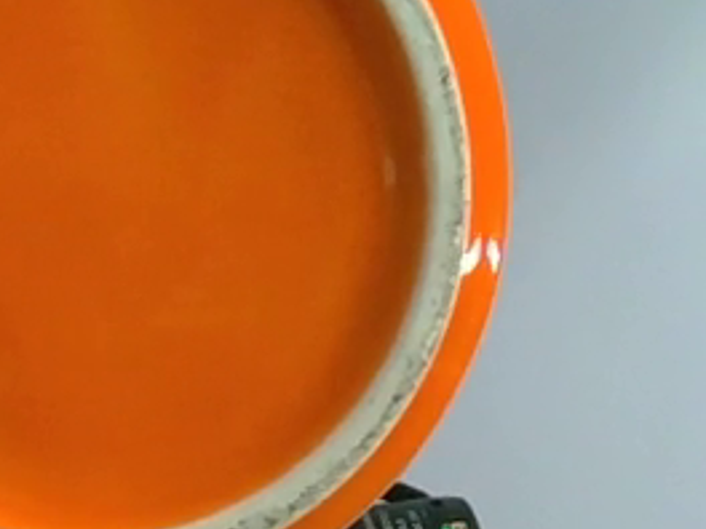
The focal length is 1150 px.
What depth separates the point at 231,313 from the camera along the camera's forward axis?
11.4 centimetres

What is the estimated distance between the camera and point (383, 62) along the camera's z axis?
0.116m

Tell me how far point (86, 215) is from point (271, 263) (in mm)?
19

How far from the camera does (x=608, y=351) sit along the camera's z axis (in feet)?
2.782

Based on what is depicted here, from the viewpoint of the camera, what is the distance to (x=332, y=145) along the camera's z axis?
117 millimetres

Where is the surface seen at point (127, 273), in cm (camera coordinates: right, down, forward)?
(-2.3, 0.1, 11.3)

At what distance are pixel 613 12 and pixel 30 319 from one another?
798 millimetres

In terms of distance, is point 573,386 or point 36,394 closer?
point 36,394

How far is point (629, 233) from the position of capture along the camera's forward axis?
85.2cm

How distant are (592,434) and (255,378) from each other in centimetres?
76.1

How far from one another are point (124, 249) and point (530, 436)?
29.78 inches

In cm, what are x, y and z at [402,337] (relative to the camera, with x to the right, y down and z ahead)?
(0.5, 0.7, 11.5)

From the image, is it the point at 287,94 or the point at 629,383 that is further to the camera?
the point at 629,383

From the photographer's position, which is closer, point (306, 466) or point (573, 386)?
point (306, 466)

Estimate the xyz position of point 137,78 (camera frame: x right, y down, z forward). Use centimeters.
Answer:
(-2.1, -1.8, 11.4)

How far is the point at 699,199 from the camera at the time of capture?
0.854 m

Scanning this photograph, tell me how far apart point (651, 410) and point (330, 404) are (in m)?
0.770

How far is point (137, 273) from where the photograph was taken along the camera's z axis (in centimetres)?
11.3

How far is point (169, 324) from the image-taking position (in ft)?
0.371

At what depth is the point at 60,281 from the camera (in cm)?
11.1
